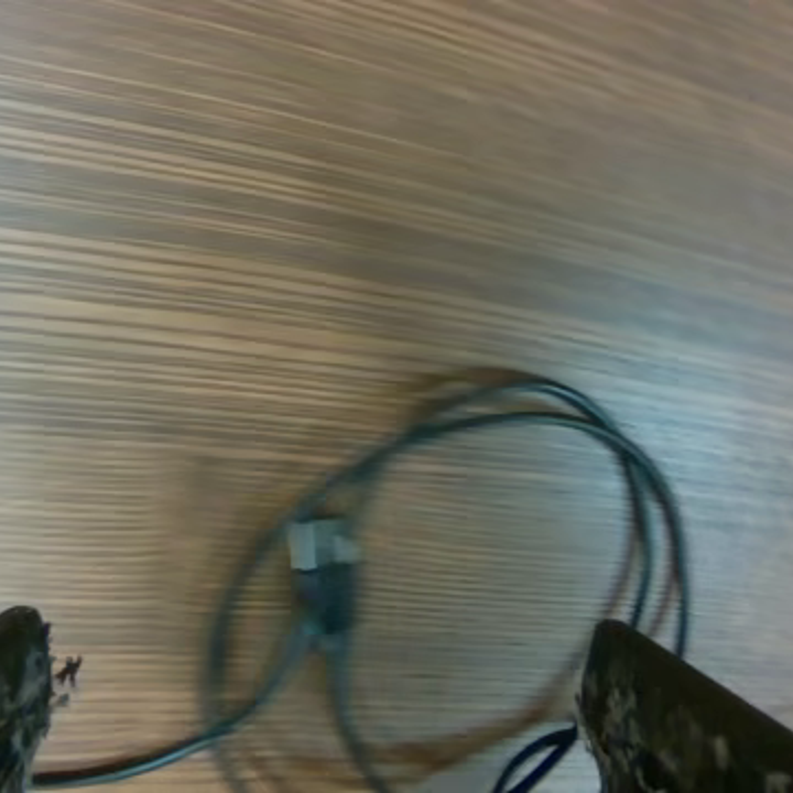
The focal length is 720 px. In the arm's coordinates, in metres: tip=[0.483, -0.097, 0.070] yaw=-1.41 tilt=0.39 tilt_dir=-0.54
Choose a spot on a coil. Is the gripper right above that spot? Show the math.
Coil: at (324, 547)
Spot straight below the gripper: (238, 484)
Gap right in the image ≈ 0.022 m
Gap up in the image ≈ -0.018 m
Image right, in the arm's axes = (cos(yaw), sin(yaw)) = (cos(-1.41), sin(-1.41)) = (0.160, -0.987)
Image up, in the arm's axes = (-sin(yaw), cos(yaw)) = (0.987, 0.160)
Move = gap right · image right + gap up · image up = 0.022 · (0.160, -0.987) + (-0.018) · (0.987, 0.160) = (-0.014, -0.025) m
Target = tip + move = (0.483, -0.097) + (-0.014, -0.025) = (0.469, -0.122) m
Distance to move = √((-0.014)² + (-0.025)²) = 0.029 m
Lined up (within 0.02 m)? 0.029 ≥ 0.02, so no
